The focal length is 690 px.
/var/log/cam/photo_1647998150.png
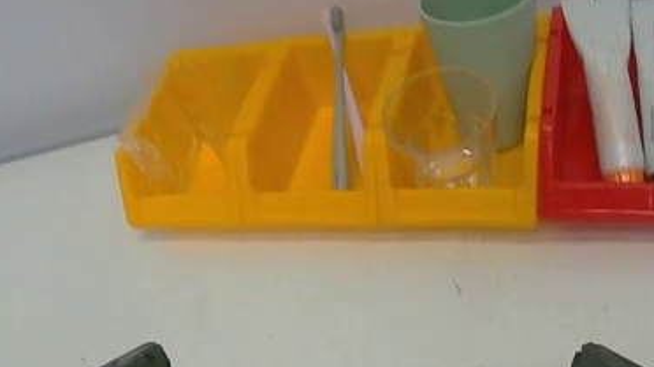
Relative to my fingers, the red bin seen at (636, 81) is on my right.
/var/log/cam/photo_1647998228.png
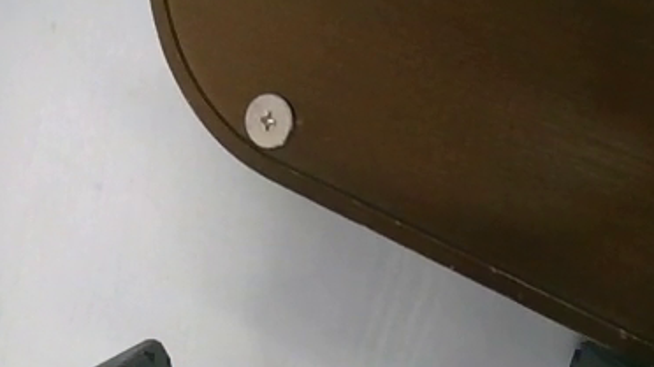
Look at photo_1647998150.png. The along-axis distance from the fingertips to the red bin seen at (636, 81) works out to 36 cm.
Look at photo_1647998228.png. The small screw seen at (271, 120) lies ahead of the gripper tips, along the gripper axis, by 5 cm.
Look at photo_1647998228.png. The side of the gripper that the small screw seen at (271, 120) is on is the left.
